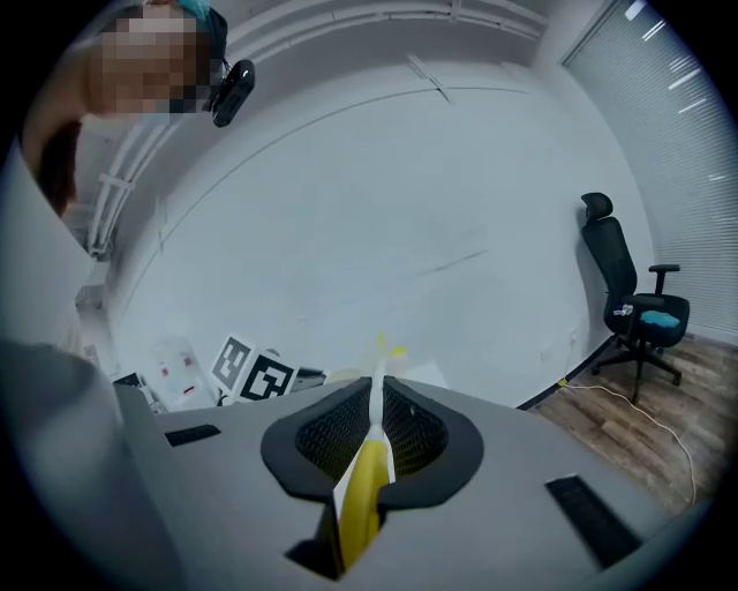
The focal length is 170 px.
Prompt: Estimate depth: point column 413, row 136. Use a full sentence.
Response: In camera coordinates, point column 413, row 136 has a depth of 72.7 cm.

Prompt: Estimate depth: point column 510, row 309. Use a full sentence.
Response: In camera coordinates, point column 510, row 309 has a depth of 77.9 cm.

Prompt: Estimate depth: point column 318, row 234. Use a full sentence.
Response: In camera coordinates, point column 318, row 234 has a depth of 80.4 cm.

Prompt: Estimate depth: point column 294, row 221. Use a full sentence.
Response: In camera coordinates, point column 294, row 221 has a depth of 80.4 cm.

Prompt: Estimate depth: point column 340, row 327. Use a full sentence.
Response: In camera coordinates, point column 340, row 327 has a depth of 83.8 cm.

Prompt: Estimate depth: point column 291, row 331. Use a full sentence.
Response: In camera coordinates, point column 291, row 331 has a depth of 85.9 cm.

